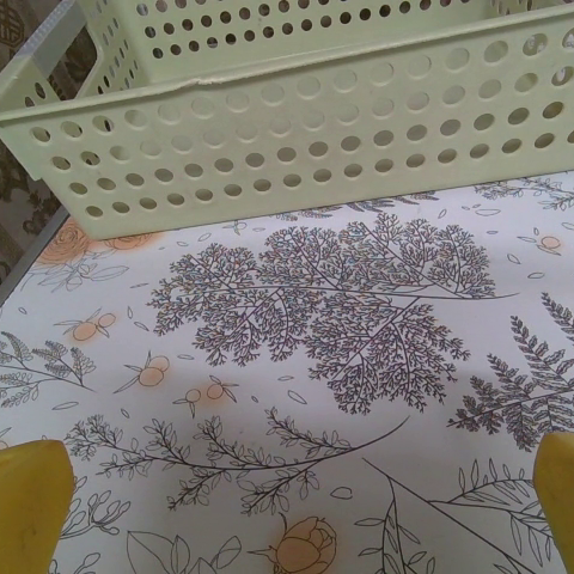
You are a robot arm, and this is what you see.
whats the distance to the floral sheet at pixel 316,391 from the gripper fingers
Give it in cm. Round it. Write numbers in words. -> eight centimetres
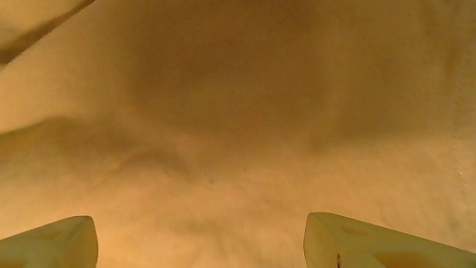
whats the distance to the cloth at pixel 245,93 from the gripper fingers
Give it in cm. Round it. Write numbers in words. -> five centimetres
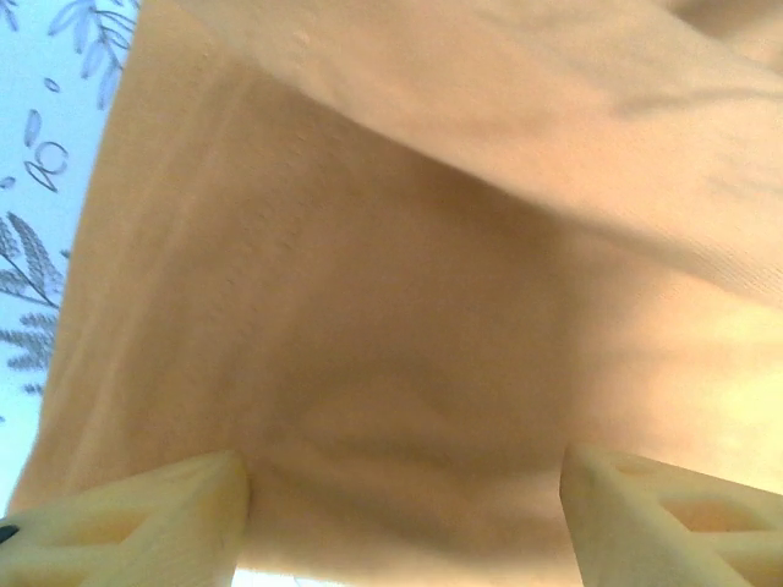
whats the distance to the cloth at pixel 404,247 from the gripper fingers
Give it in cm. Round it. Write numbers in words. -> four centimetres
